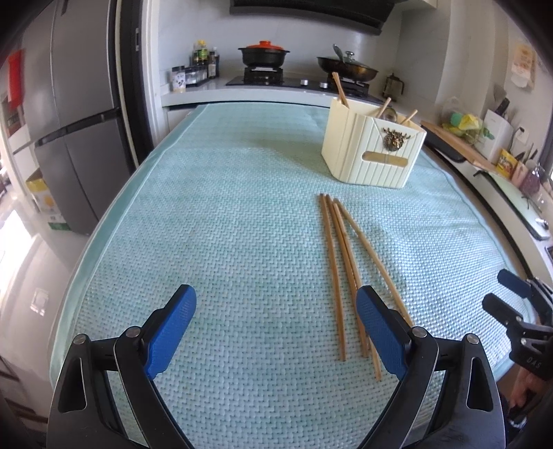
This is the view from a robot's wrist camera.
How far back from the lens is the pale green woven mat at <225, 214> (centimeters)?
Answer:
27.1 cm
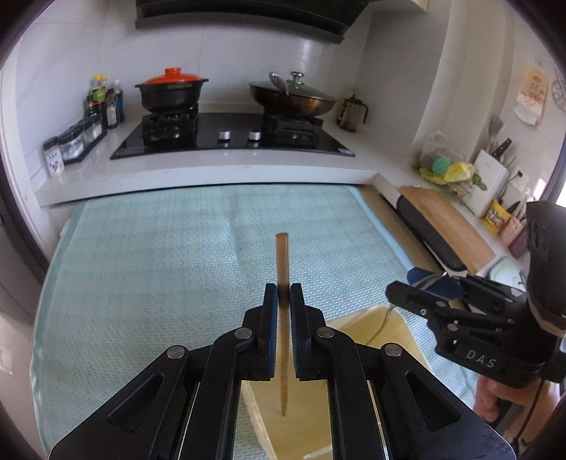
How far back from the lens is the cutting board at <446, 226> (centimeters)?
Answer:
43.1 cm
